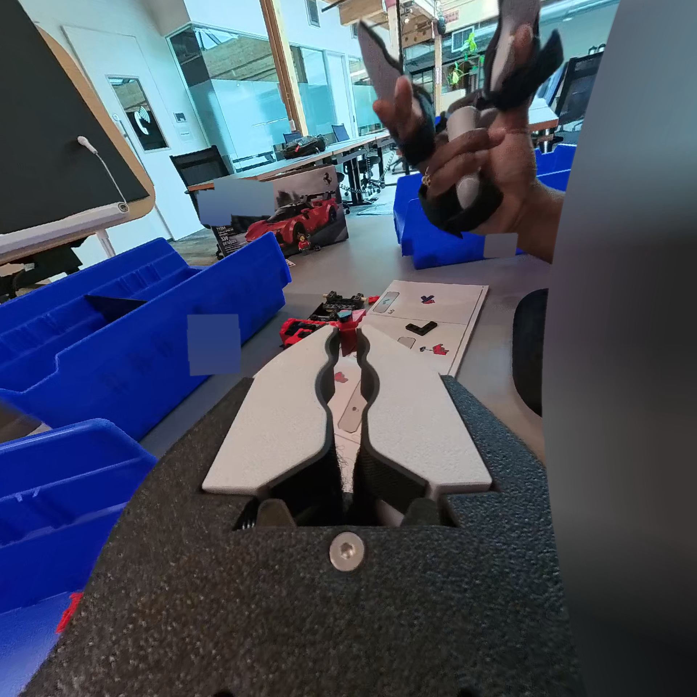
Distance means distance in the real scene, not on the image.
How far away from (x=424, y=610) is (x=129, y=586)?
1.91 inches

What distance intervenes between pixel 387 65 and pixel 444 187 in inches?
4.05

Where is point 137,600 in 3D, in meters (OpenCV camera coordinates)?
(-0.032, 0.039, 0.045)

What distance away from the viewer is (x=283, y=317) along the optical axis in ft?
1.323

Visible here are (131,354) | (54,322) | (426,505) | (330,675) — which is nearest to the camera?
(330,675)

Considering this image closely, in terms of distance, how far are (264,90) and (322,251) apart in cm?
618.3

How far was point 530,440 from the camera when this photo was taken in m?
0.195

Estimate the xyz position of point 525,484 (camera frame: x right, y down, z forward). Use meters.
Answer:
(0.039, 0.030, 0.064)

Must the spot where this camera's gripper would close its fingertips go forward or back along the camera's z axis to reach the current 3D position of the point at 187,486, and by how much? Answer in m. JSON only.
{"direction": "back", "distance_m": 0.080}

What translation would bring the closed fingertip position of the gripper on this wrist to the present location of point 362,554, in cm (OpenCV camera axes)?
(0.3, 4.4, -9.4)

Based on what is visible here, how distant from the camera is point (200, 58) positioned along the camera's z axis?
4251 mm

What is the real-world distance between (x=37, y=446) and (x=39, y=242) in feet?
1.184

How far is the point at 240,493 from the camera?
6.3cm

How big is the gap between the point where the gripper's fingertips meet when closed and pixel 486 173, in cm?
22.9

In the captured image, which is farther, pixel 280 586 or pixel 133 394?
pixel 133 394

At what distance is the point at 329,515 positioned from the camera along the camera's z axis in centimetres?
17.6

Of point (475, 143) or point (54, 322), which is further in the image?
point (54, 322)

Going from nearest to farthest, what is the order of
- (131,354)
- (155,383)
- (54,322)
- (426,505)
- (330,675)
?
(330,675)
(426,505)
(131,354)
(155,383)
(54,322)

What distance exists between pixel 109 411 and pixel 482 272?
43.9 centimetres

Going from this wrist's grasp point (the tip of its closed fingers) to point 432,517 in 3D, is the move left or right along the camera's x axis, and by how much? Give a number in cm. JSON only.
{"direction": "right", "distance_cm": 1.7}

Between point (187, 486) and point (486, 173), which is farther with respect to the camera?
point (486, 173)

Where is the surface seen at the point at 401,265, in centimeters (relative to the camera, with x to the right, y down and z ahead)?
(8.7, -13.5, 47.7)

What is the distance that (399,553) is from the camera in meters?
0.049

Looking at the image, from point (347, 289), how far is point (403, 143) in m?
0.209

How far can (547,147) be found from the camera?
4.984 ft

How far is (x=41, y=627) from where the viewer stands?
0.508 ft

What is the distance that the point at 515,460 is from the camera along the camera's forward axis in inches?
2.70
